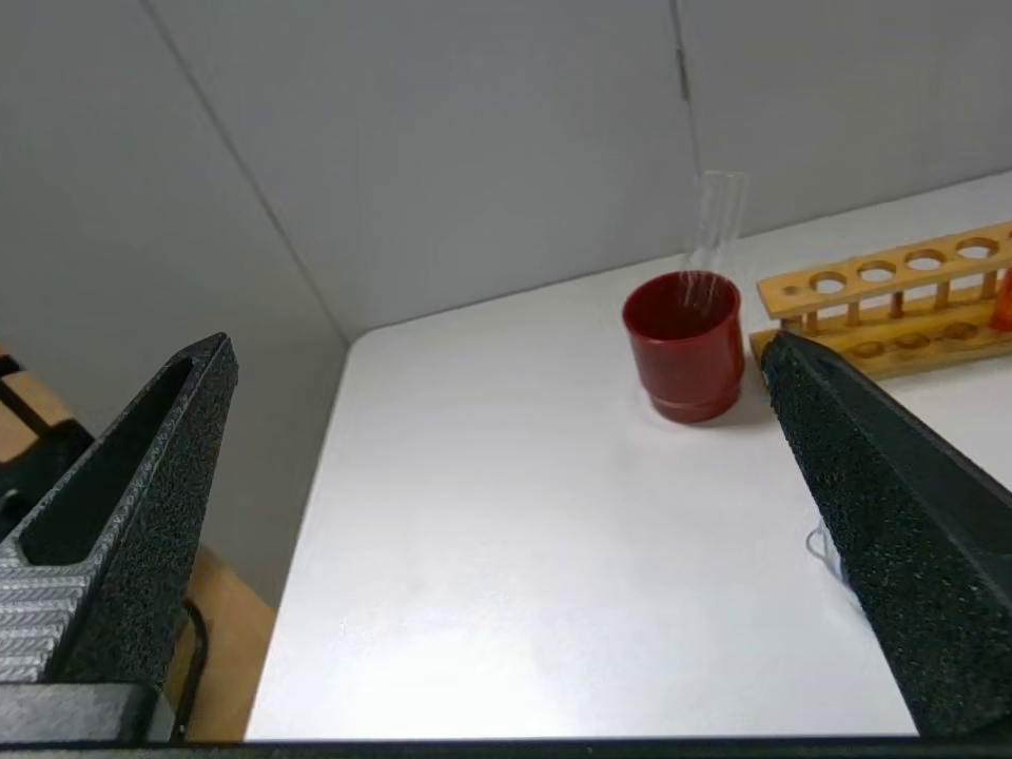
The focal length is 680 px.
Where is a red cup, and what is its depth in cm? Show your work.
Pixel: (656, 312)
Opposite edges: (678, 272), (688, 422)
Size in pixels = sqrt((688 - 678)**2 + (422 - 272)**2) = 150 px
True size ~ 11.3 cm
Distance from the camera = focal length * true size / size in pixels = 680 * 11.3 / 150 = 51.2 cm
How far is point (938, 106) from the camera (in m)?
0.563
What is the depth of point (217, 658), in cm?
150.1
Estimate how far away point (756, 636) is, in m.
0.394
